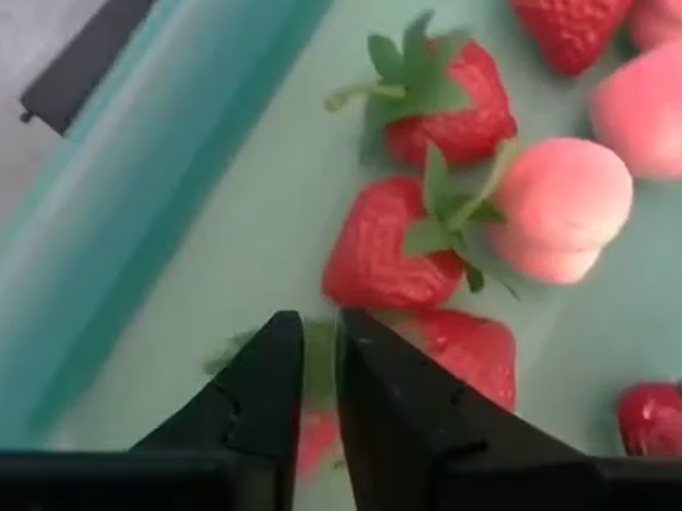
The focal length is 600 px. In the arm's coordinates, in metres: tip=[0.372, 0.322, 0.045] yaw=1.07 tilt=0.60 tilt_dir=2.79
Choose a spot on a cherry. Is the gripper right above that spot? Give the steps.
Cherry: at (675, 421)
Spot straight below the gripper: (323, 350)
Offset right in the image ~ 0.078 m
Offset up in the image ~ -0.017 m
Image right, in the arm's axes = (cos(yaw), sin(yaw)) = (cos(1.07), sin(1.07)) = (0.480, 0.877)
Image up, in the arm's axes = (-sin(yaw), cos(yaw)) = (-0.877, 0.480)
Move = offset right * image right + offset up * image up = 0.078 * (0.480, 0.877) + (-0.017) * (-0.877, 0.480) = (0.052, 0.060) m
Goal = tip + move = (0.372, 0.322) + (0.052, 0.060) = (0.424, 0.382) m
Length of the move = sqrt(0.052**2 + 0.060**2) = 0.079 m
Lined up (within 0.02 m)? 0.079 >= 0.02, so no
